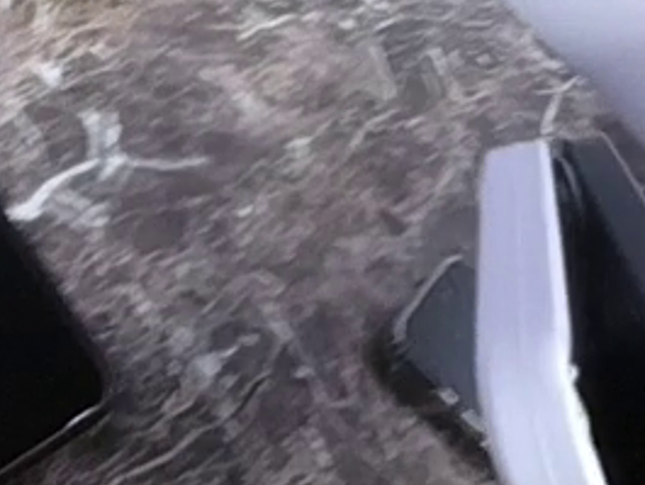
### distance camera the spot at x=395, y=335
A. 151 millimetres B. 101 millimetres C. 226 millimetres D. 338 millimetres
D. 338 millimetres

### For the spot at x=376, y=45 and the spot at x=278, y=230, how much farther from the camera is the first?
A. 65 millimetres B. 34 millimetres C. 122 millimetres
C. 122 millimetres

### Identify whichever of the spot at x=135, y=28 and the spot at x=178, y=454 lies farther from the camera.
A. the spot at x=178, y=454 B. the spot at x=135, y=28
B. the spot at x=135, y=28

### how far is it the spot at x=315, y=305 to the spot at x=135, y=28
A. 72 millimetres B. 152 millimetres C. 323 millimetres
B. 152 millimetres

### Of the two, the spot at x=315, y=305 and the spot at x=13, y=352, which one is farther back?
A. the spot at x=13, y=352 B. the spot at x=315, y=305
B. the spot at x=315, y=305

